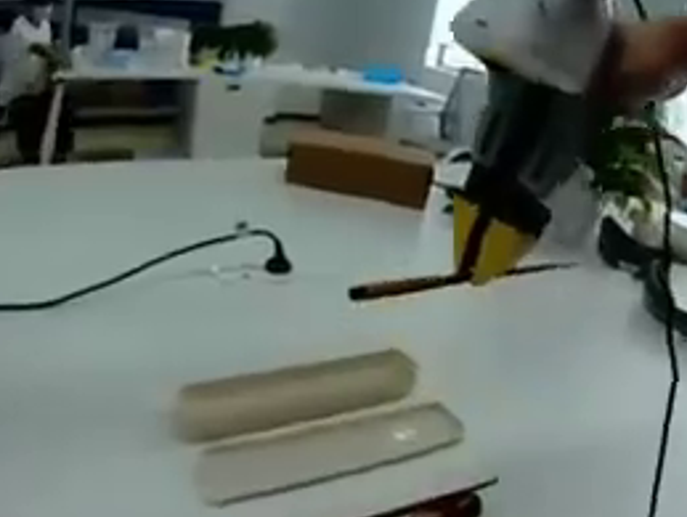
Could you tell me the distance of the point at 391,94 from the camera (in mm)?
3564

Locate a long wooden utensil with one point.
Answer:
(428, 282)

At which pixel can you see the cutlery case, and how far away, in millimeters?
(293, 393), 497 millimeters

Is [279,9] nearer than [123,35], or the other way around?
[123,35]

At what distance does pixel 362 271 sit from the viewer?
0.806 metres

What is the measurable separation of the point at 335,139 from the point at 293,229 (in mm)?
361

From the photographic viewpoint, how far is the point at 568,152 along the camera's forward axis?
28.4 centimetres

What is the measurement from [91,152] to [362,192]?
10.655 feet

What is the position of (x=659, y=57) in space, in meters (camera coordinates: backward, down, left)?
(-0.271, -0.120, -0.176)

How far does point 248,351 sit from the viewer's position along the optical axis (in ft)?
1.908

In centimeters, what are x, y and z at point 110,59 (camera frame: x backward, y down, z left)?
(-324.2, -128.2, 152.0)

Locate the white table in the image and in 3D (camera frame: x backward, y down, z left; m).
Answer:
(86, 380), at (-0.495, 0.111, 0.252)

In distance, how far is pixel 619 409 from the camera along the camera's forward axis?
55.9 cm

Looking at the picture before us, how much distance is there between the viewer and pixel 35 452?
399 mm

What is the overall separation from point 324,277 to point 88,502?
469mm

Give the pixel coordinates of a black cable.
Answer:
(59,298)

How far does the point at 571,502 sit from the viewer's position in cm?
42.2

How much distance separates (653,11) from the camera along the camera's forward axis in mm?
2595

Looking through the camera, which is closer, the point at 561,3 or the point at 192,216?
the point at 561,3

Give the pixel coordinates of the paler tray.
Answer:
(332, 449)

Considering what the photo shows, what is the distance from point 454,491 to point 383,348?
0.730 ft

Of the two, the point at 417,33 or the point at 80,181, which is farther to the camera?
the point at 417,33
